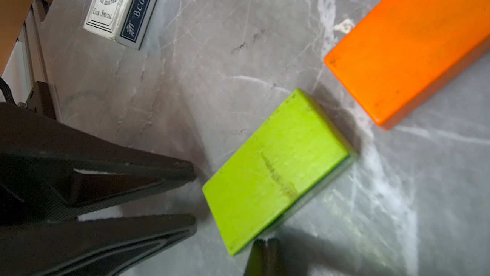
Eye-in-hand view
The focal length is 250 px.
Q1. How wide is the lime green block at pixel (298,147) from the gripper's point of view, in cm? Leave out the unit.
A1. 2.8

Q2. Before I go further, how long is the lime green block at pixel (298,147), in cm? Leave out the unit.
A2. 5.8

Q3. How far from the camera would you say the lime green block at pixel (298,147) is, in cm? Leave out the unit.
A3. 8.7

